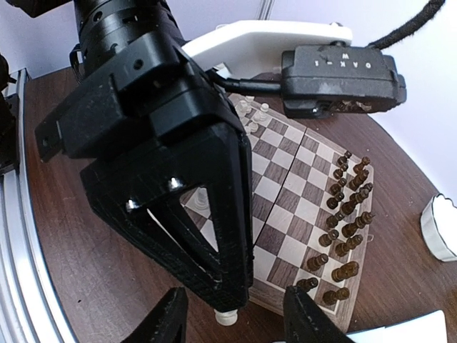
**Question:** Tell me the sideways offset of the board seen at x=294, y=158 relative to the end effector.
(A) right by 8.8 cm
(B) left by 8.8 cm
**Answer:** A

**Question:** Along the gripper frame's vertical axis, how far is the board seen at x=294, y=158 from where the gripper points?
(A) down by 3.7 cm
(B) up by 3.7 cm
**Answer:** A

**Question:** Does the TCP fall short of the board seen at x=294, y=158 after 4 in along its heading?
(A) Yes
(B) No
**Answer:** A

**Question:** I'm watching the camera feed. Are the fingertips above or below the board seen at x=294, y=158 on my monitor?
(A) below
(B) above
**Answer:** A

